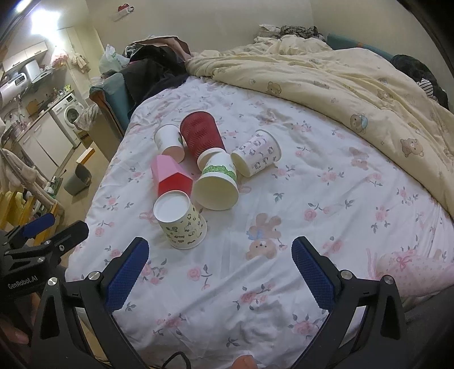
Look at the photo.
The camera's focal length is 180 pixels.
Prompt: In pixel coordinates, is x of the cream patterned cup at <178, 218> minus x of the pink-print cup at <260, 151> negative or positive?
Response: negative

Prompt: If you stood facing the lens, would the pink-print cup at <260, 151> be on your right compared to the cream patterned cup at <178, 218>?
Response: no

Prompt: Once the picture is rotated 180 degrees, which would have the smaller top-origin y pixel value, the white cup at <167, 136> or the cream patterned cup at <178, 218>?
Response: the cream patterned cup

